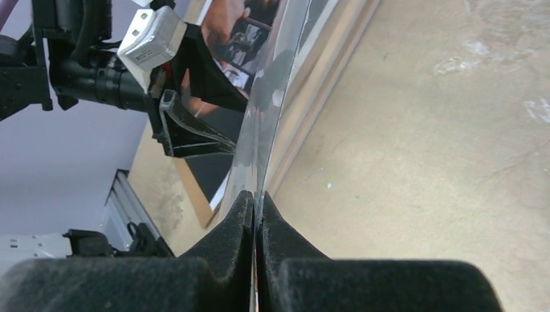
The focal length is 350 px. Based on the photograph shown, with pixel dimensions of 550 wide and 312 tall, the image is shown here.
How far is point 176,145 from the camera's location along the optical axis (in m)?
0.373

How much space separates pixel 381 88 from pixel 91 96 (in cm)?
28.9

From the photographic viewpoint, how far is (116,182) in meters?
0.759

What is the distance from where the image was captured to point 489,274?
0.810ft

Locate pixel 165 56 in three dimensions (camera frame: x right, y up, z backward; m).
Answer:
(-0.092, 0.082, -0.286)

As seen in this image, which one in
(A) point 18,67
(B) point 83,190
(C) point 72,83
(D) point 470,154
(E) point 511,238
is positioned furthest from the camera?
(B) point 83,190

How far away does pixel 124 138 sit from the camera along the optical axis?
739 millimetres

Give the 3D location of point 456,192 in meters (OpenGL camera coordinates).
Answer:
(0.139, -0.028, -0.272)

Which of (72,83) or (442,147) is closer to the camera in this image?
(442,147)

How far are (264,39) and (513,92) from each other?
0.988 feet

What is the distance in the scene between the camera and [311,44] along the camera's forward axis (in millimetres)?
405

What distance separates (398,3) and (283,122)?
17.2 centimetres

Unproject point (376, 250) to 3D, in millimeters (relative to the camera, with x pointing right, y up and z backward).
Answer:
(89, -83, -308)

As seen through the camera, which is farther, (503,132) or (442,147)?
(442,147)

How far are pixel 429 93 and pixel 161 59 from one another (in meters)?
0.228

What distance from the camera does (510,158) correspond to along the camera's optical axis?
25.2 centimetres

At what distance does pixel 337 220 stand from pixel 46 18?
12.96 inches

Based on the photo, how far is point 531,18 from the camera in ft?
0.850

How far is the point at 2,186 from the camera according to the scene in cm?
63.5

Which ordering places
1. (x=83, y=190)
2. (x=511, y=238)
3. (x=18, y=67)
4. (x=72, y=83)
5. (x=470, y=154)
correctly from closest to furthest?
(x=511, y=238) → (x=470, y=154) → (x=18, y=67) → (x=72, y=83) → (x=83, y=190)

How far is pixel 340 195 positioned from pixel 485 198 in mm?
124

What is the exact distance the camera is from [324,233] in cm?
35.0

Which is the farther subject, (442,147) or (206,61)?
(206,61)
